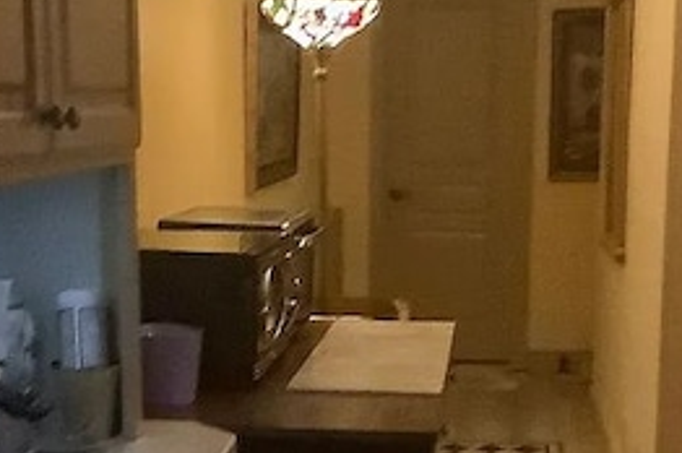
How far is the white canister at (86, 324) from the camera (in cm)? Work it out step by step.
Opposite edges: (79, 288), (84, 370)
Physical size ≈ 13.7 cm
Size in pixels = √((84 - 79)² + (370 - 288)²) = 82 px
Focal length ≈ 1520 px
Distance = focal length × physical size / size in pixels = 1520 × 13.7 / 82 = 254.0 cm
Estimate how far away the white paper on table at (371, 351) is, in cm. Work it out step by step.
Opposite edges: (301, 363), (450, 370)
Physical size ≈ 33.3 cm
Size in pixels = √((450 - 301)² + (370 - 363)²) = 149 px
Distance = focal length × physical size / size in pixels = 1520 × 33.3 / 149 = 339.7 cm
